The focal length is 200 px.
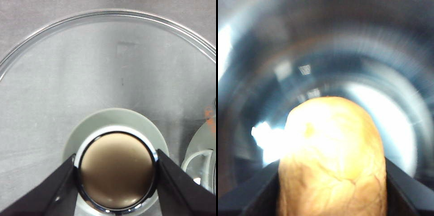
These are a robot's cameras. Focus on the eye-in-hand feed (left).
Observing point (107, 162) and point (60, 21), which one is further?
point (60, 21)

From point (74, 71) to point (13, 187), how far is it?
25.6 centimetres

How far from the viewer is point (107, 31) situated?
1.491 feet

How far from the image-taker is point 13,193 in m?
0.399

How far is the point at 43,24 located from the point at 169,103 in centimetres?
32.3

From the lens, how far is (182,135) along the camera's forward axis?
40.0 centimetres

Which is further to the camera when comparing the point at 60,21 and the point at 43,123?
the point at 43,123

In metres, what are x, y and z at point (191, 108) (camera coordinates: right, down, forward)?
(0.174, 0.000, 0.417)

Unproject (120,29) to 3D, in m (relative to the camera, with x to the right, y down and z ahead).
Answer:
(0.029, -0.174, 0.453)

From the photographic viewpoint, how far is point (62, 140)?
414 mm

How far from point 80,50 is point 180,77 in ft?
0.737

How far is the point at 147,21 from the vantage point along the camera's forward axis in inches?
6.82

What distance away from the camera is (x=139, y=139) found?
110 mm

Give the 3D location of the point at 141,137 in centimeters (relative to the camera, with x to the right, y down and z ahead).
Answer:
(1.8, 1.6, 11.0)

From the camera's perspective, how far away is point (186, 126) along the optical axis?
0.405m

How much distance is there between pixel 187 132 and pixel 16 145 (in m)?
0.340

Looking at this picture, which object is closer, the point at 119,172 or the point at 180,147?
the point at 119,172

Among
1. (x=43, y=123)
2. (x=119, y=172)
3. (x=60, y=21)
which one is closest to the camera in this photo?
(x=119, y=172)

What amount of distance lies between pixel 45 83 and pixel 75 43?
0.361ft

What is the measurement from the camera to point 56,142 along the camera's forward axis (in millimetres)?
414

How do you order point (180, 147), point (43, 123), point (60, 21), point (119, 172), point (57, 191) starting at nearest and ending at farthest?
point (57, 191) < point (119, 172) < point (60, 21) < point (180, 147) < point (43, 123)

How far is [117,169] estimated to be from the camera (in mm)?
105

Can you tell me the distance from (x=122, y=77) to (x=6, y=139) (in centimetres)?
26.6
